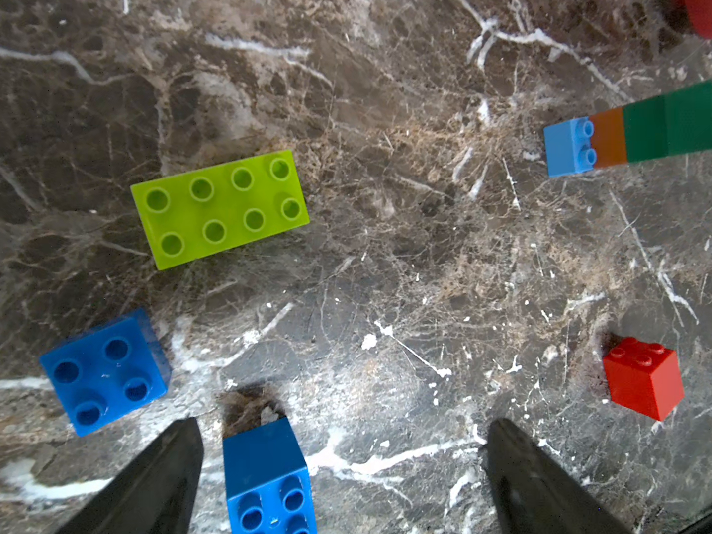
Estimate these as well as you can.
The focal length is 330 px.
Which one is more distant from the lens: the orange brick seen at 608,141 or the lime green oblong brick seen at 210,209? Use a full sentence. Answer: When the orange brick seen at 608,141 and the lime green oblong brick seen at 210,209 are compared by camera distance, the farther is the orange brick.
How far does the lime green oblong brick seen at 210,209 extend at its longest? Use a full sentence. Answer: Based on the photo, the length of the lime green oblong brick seen at 210,209 is estimated at 6.3 centimetres.
